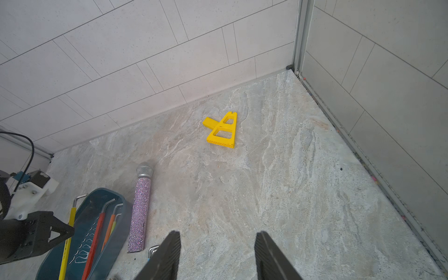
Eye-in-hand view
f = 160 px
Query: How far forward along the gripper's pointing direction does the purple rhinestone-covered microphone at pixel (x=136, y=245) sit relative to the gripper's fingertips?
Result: The purple rhinestone-covered microphone at pixel (x=136, y=245) is 18.6 centimetres ahead.
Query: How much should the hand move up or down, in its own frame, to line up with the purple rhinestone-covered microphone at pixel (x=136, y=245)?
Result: The gripper's vertical error to the purple rhinestone-covered microphone at pixel (x=136, y=245), expressed in its own frame, is 29.6 centimetres down.
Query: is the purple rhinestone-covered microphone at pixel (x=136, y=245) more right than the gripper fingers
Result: No
